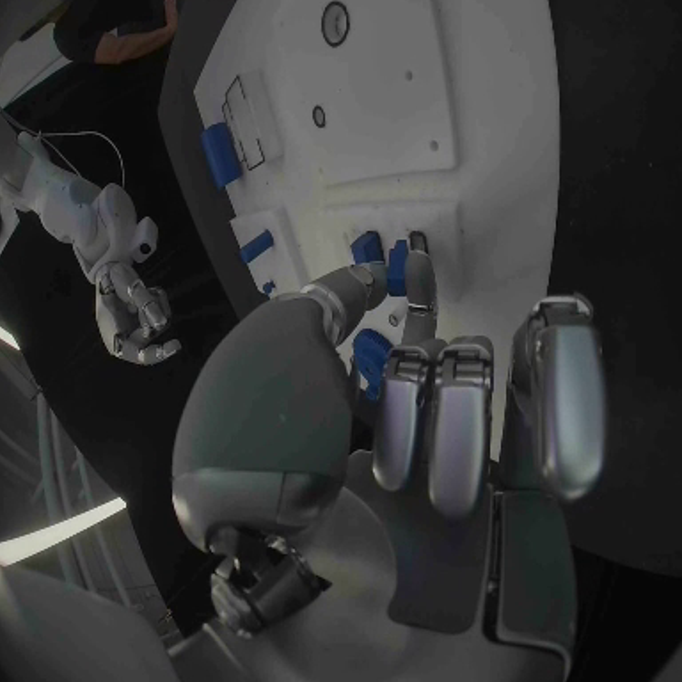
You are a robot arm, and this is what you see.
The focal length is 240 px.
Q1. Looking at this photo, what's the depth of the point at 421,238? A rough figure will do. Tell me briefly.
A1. Maybe 13 cm.

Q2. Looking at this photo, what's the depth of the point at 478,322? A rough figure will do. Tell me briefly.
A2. Maybe 14 cm.

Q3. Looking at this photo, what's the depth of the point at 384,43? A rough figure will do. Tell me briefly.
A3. Maybe 8 cm.

